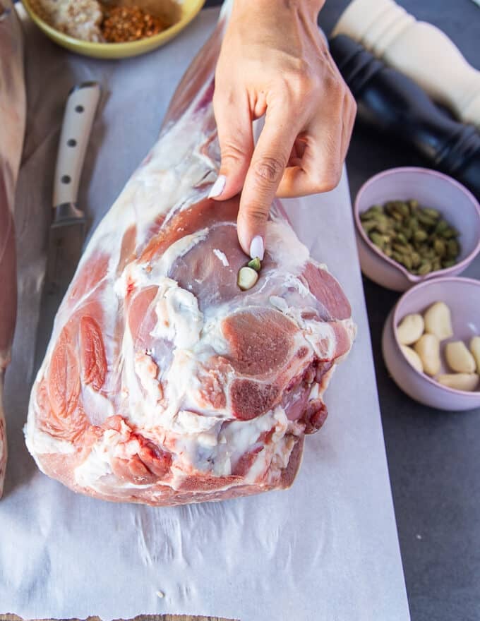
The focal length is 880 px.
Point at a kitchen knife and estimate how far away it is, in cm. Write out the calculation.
Location: (67, 207)
Endpoints: (35, 368), (84, 82)
Apparent span = √((84 − 35)² + (368 − 82)²) = 290 px
Physical span ≈ 18.1 cm
Depth = focal length × physical span / apparent span = 880 × 18.1 / 290 = 54.9 cm
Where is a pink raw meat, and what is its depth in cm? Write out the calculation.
Location: (184, 338)
Endpoints: (159, 504), (223, 13)
Apparent span = √((223 − 159)² + (504 − 13)²) = 495 px
Physical span ≈ 24.7 cm
Depth = focal length × physical span / apparent span = 880 × 24.7 / 495 = 43.9 cm
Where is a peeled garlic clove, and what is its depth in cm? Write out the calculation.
Location: (428, 353)
Endpoints: (425, 334), (433, 375)
Apparent span = √((433 − 425)² + (375 − 334)²) = 42 px
Physical span ≈ 2.7 cm
Depth = focal length × physical span / apparent span = 880 × 2.7 / 42 = 56.6 cm
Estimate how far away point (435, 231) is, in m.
0.61
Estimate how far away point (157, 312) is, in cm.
42.6
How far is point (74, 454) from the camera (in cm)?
44.2
